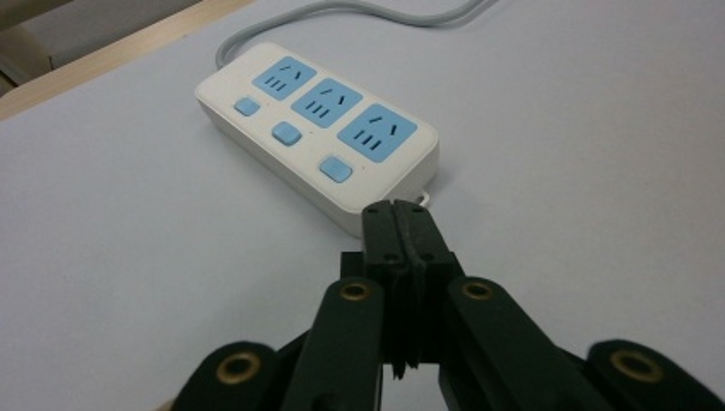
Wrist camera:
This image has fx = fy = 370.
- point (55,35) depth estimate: 172 centimetres.
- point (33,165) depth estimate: 28 centimetres.
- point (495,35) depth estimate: 29 centimetres.
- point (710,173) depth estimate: 20 centimetres.
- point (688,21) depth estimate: 28 centimetres.
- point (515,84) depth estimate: 26 centimetres.
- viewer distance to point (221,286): 20 centimetres.
